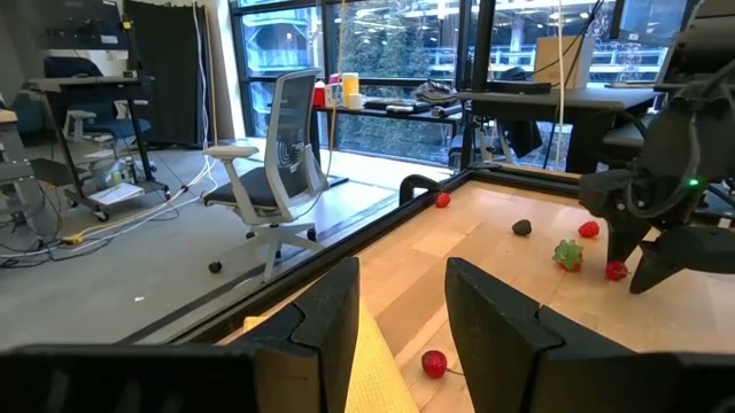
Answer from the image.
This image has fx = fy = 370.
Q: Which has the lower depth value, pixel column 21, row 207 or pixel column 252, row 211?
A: Of pixel column 252, row 211 and pixel column 21, row 207, the one nearer the lens is pixel column 252, row 211.
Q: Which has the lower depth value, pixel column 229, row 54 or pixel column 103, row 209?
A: Of pixel column 103, row 209 and pixel column 229, row 54, the one nearer the lens is pixel column 103, row 209.
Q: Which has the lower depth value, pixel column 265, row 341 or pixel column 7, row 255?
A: Of pixel column 7, row 255 and pixel column 265, row 341, the one nearer the lens is pixel column 265, row 341.
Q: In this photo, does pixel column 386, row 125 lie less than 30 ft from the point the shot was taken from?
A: yes
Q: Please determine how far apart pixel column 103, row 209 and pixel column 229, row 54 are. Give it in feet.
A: Pixel column 229, row 54 lies at a distance from pixel column 103, row 209 of about 7.7 ft.
